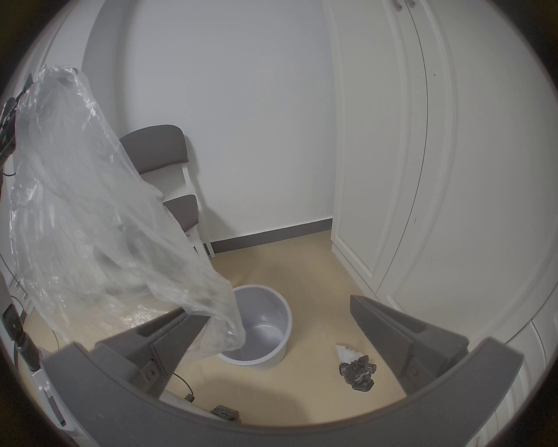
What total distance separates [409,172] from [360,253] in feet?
1.252

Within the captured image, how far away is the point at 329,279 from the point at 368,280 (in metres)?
0.206

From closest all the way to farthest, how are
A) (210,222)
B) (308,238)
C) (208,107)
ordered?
(208,107) → (210,222) → (308,238)

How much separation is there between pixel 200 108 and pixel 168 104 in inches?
6.89

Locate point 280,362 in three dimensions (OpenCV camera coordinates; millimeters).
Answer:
(8, 474, 405)

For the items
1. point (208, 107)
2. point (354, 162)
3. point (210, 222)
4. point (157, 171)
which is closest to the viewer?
point (354, 162)

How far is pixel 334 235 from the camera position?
780 millimetres

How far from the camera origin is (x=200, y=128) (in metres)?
0.597

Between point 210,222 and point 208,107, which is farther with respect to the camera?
point 210,222

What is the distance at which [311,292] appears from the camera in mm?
653

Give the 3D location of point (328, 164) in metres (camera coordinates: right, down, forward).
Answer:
(0.300, -0.358, 0.837)

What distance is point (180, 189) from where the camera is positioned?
0.706 m

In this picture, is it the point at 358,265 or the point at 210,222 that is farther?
the point at 210,222

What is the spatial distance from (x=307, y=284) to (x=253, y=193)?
557 mm

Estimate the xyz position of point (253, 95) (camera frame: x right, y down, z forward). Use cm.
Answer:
(-11.9, -62.0, 57.8)

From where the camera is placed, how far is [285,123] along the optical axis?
67.8 centimetres

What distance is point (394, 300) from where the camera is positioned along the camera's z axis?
0.398 metres

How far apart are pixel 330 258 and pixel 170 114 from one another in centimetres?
113.5

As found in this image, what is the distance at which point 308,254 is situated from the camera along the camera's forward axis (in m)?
0.880

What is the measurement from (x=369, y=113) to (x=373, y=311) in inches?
21.07

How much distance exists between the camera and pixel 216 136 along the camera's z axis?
2.094ft

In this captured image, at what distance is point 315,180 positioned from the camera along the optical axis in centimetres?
86.8

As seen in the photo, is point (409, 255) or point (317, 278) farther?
point (317, 278)
